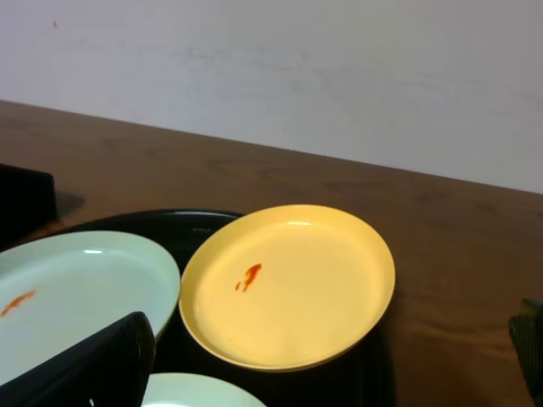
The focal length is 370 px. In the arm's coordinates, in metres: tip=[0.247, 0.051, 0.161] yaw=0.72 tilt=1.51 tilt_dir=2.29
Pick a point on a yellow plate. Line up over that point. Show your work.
Yellow plate: at (286, 292)
Spot straight below the gripper: below the picture
Gap right in the picture ≈ -0.022 m
Gap up in the picture ≈ 0.179 m
Picture right, in the arm's axes = (cos(yaw), sin(yaw)) = (cos(0.72), sin(0.72)) = (0.752, 0.659)
Picture up, in the arm's axes = (-sin(yaw), cos(yaw)) = (-0.659, 0.752)
Move = gap right × picture right + gap up × picture up = -0.022 × (0.752, 0.659) + 0.179 × (-0.659, 0.752) = (-0.135, 0.120) m
Target = tip + move = (0.247, 0.051) + (-0.135, 0.120) = (0.112, 0.171) m
Distance to move = √((-0.135)² + 0.120²) = 0.181 m
Already lined up (within 0.02 m)? 0.181 ≥ 0.02, so no
